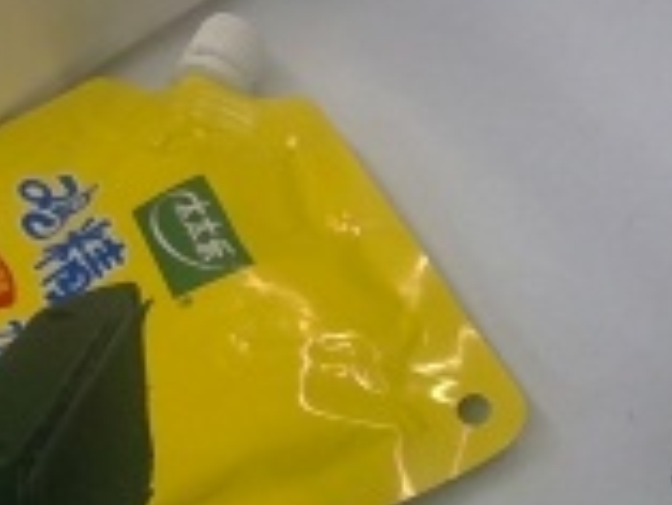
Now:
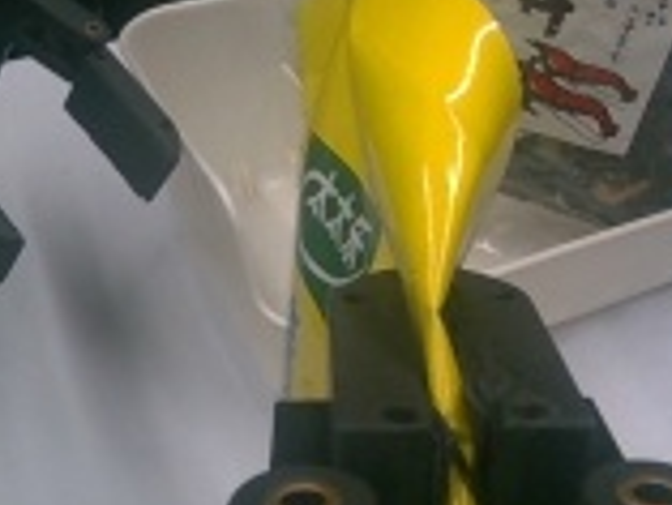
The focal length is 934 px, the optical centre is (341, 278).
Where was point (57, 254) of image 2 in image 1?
out of view
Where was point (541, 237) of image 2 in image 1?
out of view
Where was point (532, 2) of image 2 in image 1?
out of view
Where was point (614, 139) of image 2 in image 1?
out of view
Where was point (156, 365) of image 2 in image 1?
out of view
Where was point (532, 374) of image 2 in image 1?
on the gripper
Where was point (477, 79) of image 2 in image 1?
out of view
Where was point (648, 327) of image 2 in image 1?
out of view
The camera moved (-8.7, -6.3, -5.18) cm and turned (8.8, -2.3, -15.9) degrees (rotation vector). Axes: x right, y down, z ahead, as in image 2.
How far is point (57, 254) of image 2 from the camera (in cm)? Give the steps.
Same point in image 1: out of view, so can't triangulate
Depth by eye ~ 37.8 cm
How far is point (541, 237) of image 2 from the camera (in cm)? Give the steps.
Same point in image 1: out of view, so can't triangulate
Depth by eye ~ 37.6 cm
